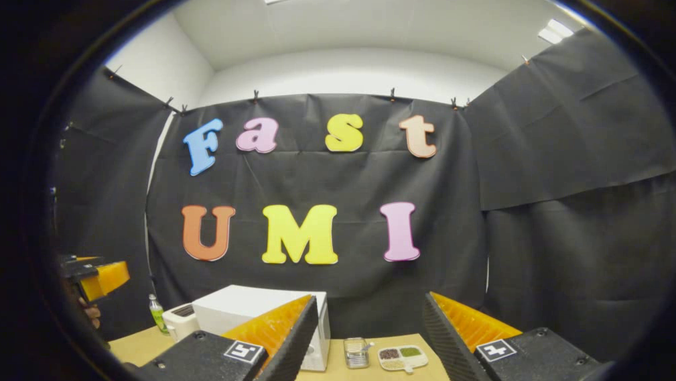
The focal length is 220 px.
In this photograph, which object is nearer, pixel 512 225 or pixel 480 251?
pixel 512 225

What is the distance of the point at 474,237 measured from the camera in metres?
0.849

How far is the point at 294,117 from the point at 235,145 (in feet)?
1.217

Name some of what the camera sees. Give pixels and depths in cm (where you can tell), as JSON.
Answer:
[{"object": "white toaster", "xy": [181, 318]}, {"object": "small metal container", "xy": [356, 352], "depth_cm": 49.1}, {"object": "divided dish", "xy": [403, 358], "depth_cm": 46.4}]

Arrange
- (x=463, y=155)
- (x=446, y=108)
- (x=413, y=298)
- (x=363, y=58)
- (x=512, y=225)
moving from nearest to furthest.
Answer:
1. (x=512, y=225)
2. (x=413, y=298)
3. (x=463, y=155)
4. (x=446, y=108)
5. (x=363, y=58)

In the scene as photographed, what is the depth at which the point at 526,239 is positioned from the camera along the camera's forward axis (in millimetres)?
578

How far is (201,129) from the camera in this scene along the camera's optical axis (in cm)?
104.7

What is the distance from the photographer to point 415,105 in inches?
46.51

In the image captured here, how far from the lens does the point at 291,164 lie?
1.057 meters

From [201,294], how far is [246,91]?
1.473 m

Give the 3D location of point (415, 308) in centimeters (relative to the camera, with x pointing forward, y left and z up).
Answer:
(79.6, -34.5, -60.4)

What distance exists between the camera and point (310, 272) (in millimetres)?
892

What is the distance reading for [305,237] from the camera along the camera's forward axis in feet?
3.102

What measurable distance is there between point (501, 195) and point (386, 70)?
4.153ft

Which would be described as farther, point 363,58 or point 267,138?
point 363,58

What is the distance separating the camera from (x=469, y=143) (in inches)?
41.00

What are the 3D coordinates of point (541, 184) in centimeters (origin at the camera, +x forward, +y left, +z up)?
(54.1, -76.6, 5.7)

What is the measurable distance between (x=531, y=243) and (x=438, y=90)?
1267mm
